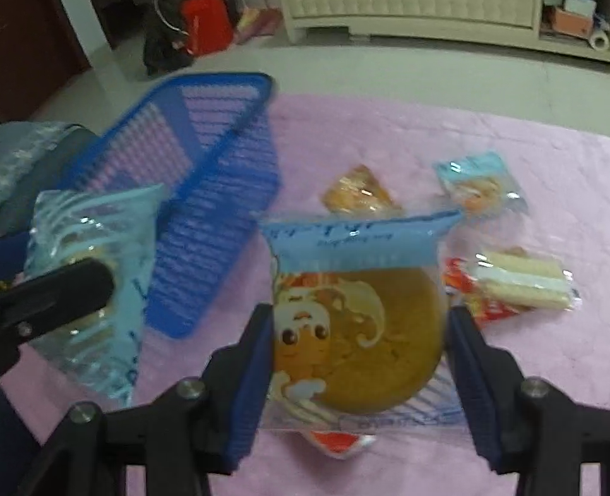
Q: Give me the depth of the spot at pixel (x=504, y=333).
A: Roughly 246 millimetres from the viewpoint.
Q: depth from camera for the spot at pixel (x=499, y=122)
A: 379 millimetres or so.
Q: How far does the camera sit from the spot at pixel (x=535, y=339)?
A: Estimated at 236 millimetres.
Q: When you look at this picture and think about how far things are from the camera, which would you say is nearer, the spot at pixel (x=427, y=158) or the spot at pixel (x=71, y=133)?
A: That would be the spot at pixel (x=427, y=158).
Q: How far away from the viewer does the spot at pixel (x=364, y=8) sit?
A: Looks like 1347 millimetres.
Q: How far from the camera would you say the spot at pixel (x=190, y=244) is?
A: Close to 322 millimetres.
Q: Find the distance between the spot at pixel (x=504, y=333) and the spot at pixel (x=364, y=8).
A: About 1513 millimetres.
